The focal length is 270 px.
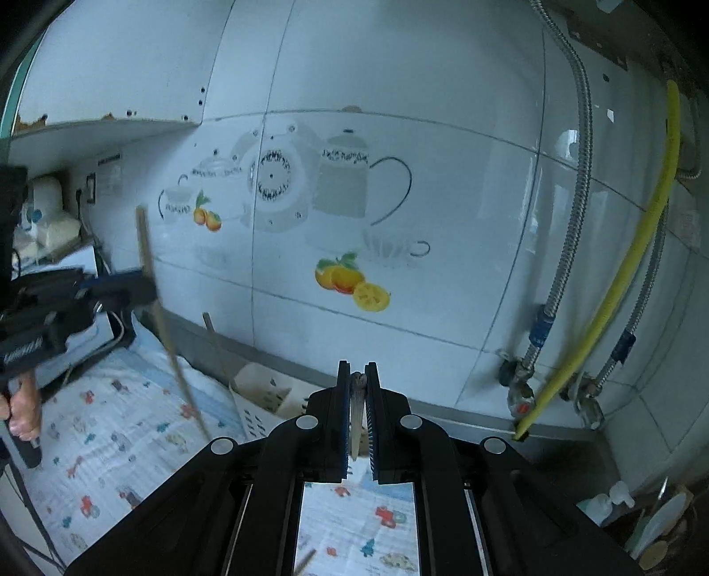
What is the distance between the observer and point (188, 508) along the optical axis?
4.3cm

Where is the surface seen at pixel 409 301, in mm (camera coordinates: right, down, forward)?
(66, 0, 323)

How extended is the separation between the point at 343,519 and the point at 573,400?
36.3 cm

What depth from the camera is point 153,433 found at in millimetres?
328

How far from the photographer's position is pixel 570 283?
25.0cm

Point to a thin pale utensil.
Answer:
(357,416)

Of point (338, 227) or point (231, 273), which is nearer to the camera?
point (338, 227)

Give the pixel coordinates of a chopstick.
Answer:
[217,346]

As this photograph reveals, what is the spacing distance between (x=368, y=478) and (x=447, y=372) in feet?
0.663

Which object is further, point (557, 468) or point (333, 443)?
point (557, 468)

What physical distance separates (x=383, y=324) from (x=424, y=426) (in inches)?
10.63

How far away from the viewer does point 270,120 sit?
278 mm

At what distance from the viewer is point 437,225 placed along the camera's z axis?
0.917ft

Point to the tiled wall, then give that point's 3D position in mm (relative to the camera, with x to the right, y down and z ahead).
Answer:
(398, 133), at (48, -181, 251)

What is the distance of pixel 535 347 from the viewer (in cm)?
25.9

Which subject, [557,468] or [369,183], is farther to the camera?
[557,468]

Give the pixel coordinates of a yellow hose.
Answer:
[638,248]

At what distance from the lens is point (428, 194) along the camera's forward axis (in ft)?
0.883

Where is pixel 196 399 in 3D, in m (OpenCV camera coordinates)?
(-0.289, 0.180, 0.420)

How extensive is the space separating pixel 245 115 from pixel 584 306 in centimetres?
50.3

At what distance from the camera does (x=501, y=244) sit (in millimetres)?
265

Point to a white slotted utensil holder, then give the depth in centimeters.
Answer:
(266, 394), 35.7 centimeters
